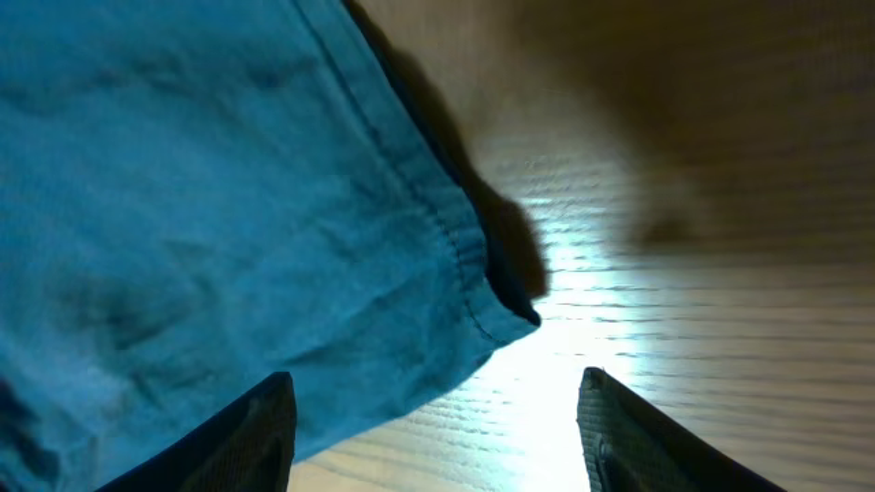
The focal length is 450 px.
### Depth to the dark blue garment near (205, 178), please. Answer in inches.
~6.1 in

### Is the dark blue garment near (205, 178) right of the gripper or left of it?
Left

